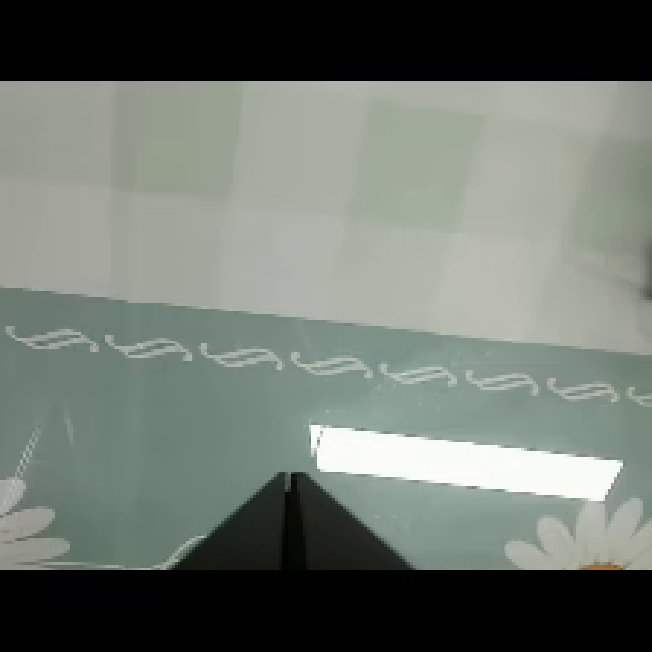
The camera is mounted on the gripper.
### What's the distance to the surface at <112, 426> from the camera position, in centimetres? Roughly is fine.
The camera is 29 cm from the surface at <112, 426>.

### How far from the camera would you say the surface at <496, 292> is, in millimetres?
Close to 271 mm.

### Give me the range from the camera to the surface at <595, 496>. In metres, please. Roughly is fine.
The depth is 0.34 m.

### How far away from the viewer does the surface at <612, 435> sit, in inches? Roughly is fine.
Close to 12 in.

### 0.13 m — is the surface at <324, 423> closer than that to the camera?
no

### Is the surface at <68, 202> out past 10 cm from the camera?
yes

